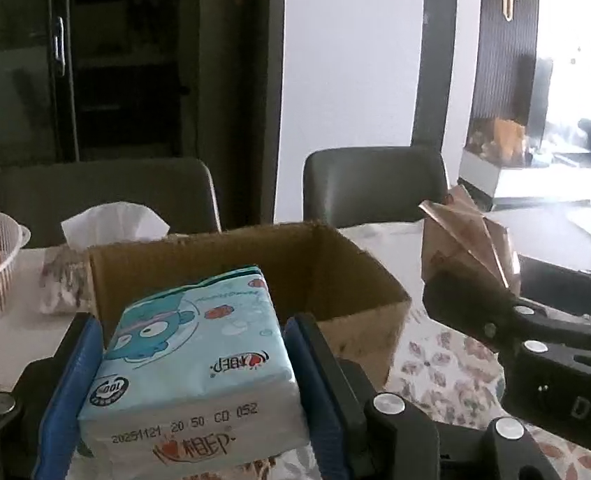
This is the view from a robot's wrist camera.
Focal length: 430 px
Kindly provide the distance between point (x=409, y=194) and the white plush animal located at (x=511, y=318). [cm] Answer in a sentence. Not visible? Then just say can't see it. can't see it
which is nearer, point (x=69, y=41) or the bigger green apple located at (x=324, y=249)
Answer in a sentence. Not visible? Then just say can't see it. can't see it
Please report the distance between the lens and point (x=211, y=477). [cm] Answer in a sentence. The depth of point (x=211, y=477) is 32.1 centimetres.
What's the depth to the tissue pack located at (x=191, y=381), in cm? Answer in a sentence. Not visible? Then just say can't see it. Seen from the camera, the tissue pack located at (x=191, y=381) lies at a depth of 8.8 centimetres.
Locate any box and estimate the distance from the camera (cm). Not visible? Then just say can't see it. (x=345, y=268), 40.6 centimetres
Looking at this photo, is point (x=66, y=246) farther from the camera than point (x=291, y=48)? no
